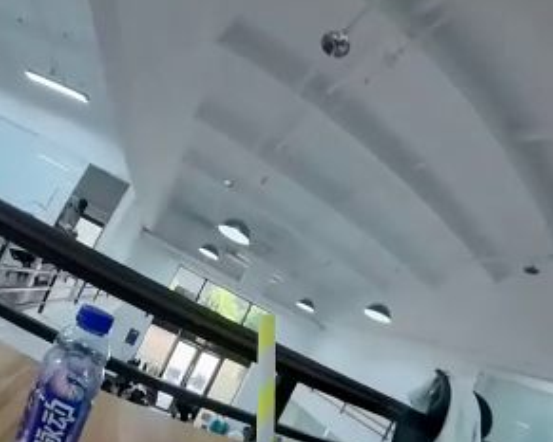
viewer distance to the bottle seen at 59,395 = 0.2 m
measured depth of the straw seen at 263,380 = 0.1 m
point 202,281 camera range = 6.3 m
point 350,97 camera depth = 3.2 m
